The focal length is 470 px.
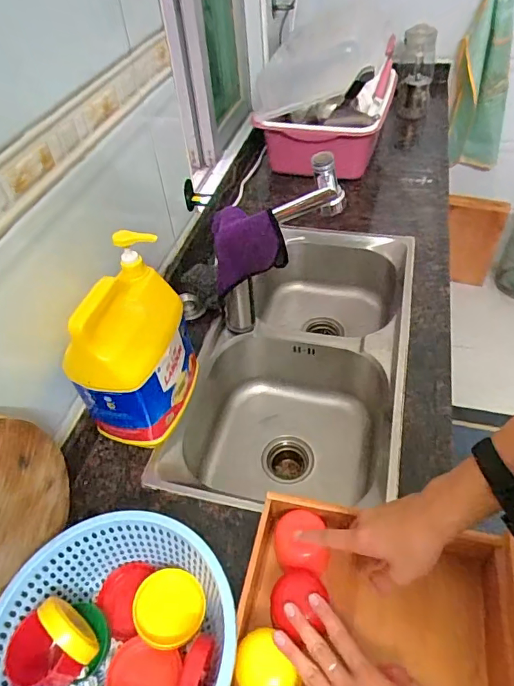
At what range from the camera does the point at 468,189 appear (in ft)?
7.261

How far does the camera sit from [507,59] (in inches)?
77.23

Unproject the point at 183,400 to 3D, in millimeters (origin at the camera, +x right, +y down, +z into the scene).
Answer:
(-123, 97, 791)

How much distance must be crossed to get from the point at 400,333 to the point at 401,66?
1.403 meters

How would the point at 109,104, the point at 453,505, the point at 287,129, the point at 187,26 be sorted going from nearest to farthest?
the point at 453,505, the point at 109,104, the point at 187,26, the point at 287,129

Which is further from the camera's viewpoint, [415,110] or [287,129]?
[415,110]

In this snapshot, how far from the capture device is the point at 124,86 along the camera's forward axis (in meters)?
0.788

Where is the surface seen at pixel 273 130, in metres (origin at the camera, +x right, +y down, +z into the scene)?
(0.048, -0.619, 1.369)

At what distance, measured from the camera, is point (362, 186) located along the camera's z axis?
135.3cm

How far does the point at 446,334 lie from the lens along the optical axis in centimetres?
92.5

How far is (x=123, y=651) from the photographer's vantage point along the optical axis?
56.8cm

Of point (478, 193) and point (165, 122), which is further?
point (478, 193)

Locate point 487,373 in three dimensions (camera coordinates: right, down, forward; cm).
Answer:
(105.5, 14.0, 214.5)

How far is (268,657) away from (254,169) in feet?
4.451

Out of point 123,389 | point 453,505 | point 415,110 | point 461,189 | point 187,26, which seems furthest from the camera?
point 461,189

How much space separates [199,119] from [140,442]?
96.7 centimetres

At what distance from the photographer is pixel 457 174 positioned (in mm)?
2183

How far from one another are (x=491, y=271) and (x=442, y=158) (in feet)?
3.368

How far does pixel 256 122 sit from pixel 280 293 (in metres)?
0.518

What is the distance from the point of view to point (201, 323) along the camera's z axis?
1.001 m

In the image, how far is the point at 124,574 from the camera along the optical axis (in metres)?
0.646

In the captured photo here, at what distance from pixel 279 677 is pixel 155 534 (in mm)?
220

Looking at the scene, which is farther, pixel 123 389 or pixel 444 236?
pixel 444 236
